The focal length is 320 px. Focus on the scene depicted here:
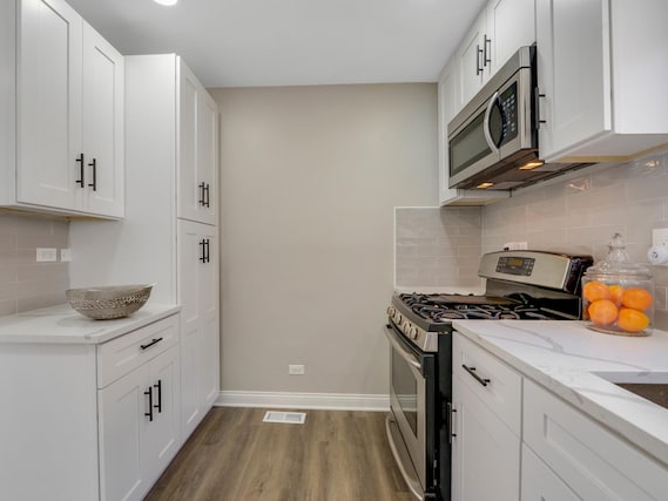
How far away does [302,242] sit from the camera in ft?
8.02

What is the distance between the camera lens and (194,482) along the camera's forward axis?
1.63m

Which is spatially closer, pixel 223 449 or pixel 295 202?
pixel 223 449

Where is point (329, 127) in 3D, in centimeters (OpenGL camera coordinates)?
(-4, 95, -244)

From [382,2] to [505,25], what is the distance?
0.62 meters

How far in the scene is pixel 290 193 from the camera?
2438 mm

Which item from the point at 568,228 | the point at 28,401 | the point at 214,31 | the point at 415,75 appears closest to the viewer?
the point at 28,401

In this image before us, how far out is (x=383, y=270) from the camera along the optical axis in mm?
2458

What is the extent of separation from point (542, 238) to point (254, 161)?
6.43 feet

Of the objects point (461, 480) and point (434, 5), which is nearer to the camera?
point (461, 480)

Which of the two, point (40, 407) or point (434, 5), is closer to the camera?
point (40, 407)

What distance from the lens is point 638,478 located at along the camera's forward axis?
58cm

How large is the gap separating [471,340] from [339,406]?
1.52m

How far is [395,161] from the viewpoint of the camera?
8.05 ft

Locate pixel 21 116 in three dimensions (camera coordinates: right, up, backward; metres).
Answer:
(-1.23, 0.53, -1.19)

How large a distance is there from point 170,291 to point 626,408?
6.18ft

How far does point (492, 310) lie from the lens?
1.56 metres

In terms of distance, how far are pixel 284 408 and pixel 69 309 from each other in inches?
61.5

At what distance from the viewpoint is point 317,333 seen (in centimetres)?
245

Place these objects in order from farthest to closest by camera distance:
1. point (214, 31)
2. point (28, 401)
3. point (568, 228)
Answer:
point (214, 31) → point (568, 228) → point (28, 401)

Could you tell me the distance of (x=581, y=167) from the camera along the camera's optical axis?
1.43 m

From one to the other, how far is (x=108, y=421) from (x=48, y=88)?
1418 mm

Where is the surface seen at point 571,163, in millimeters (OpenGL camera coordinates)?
(981, 362, -1375)
